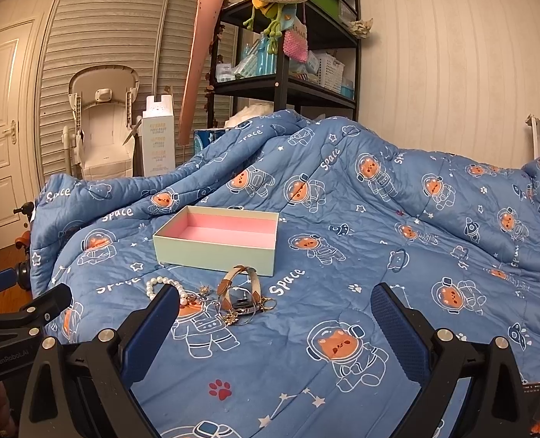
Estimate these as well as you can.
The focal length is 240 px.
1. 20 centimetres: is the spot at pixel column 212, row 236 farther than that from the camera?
Yes
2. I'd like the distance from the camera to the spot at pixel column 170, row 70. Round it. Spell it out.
One hundred forty-one centimetres
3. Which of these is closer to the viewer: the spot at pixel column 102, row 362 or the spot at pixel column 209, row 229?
The spot at pixel column 102, row 362
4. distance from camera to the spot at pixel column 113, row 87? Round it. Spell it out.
One hundred six centimetres
